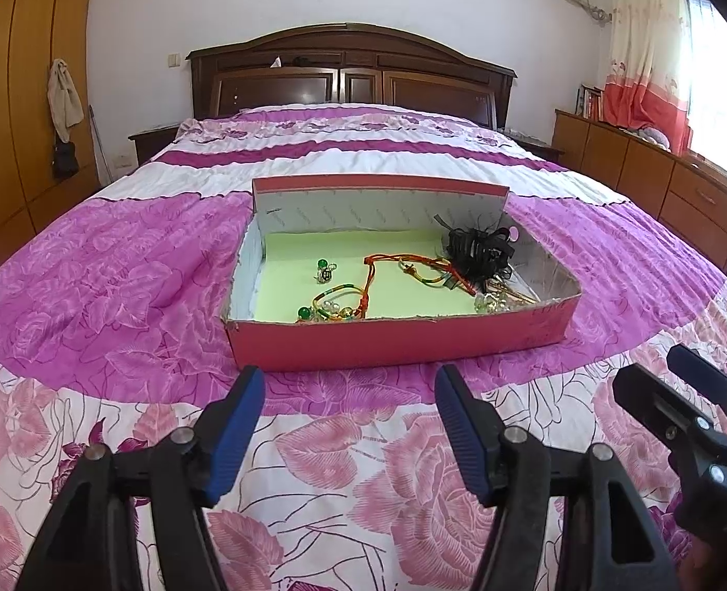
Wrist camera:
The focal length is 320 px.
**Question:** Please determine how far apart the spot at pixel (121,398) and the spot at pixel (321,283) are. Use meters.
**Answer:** 0.198 meters

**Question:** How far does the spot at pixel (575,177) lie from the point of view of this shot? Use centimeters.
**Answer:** 85.2 centimeters

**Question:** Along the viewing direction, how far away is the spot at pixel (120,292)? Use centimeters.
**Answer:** 24.1 centimeters

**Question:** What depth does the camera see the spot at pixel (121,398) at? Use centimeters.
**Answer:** 16.6 centimeters

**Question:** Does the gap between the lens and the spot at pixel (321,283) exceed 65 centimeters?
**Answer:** No

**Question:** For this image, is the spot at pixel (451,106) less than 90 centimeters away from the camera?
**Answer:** No

